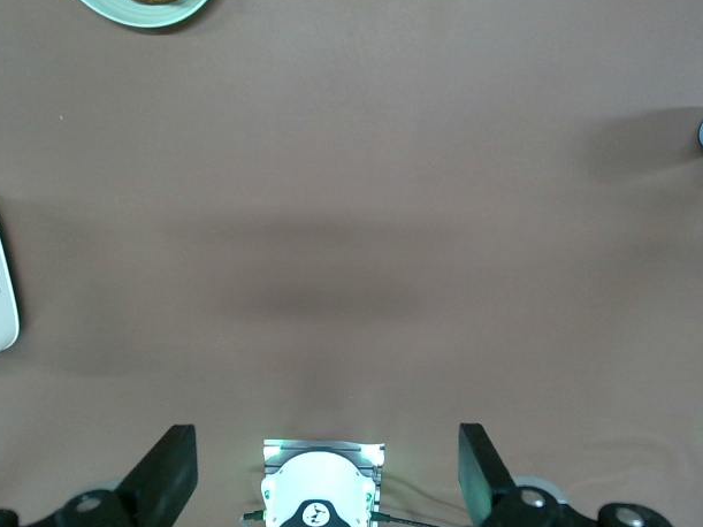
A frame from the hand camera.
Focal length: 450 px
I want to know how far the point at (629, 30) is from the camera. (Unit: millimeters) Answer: Around 527 millimeters.
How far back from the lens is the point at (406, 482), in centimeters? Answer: That's 74.8 centimeters.
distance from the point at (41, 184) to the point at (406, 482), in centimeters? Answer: Somewhere around 70.4 centimeters.
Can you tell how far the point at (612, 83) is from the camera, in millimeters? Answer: Its depth is about 546 millimeters.
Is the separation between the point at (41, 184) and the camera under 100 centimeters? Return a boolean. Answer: true
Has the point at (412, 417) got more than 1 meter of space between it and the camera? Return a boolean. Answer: false
